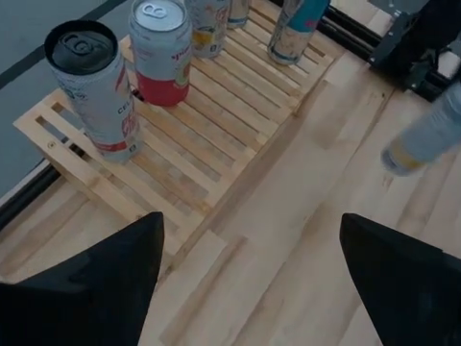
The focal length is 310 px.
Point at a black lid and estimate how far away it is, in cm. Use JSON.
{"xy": [80, 44], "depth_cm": 24.0}
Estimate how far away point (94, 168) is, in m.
0.37
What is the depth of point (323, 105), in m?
0.66
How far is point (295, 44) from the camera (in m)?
0.43
